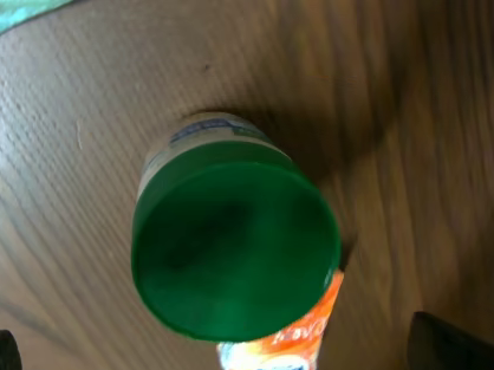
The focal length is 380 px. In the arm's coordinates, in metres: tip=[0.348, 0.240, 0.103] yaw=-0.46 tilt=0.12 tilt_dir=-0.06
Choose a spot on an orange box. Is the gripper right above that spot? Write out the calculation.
Orange box: pixel (272, 358)
Where the gripper would land: (191, 287)
Gap right in the image ≈ 0.048 m
Gap up in the image ≈ -0.082 m
Image right, in the arm's axes = (cos(yaw), sin(yaw)) = (cos(-0.46), sin(-0.46)) = (0.896, -0.444)
Image up, in the arm's axes = (-sin(yaw), cos(yaw)) = (0.444, 0.896)
Move = gap right * image right + gap up * image up = 0.048 * (0.896, -0.444) + (-0.082) * (0.444, 0.896) = (0.007, -0.095) m
Target = tip + move = (0.348, 0.240) + (0.007, -0.095) = (0.355, 0.145) m
Length of the move = sqrt(0.007^2 + (-0.095)^2) = 0.095 m
Lined up (within 0.02 m)? 0.095 >= 0.02, so no
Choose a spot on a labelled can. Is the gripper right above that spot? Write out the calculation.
Labelled can: pixel (238, 246)
Where the gripper would land: (191, 287)
Gap right in the image ≈ 0.014 m
Gap up in the image ≈ 0.014 m
Image right, in the arm's axes = (cos(yaw), sin(yaw)) = (cos(-0.46), sin(-0.46)) = (0.896, -0.444)
Image up, in the arm's axes = (-sin(yaw), cos(yaw)) = (0.444, 0.896)
Move = gap right * image right + gap up * image up = 0.014 * (0.896, -0.444) + 0.014 * (0.444, 0.896) = (0.019, 0.006) m
Target = tip + move = (0.348, 0.240) + (0.019, 0.006) = (0.367, 0.246) m
Length of the move = sqrt(0.019^2 + 0.006^2) = 0.01992 m
Lined up (within 0.02 m)? 0.01992 < 0.02, so yes
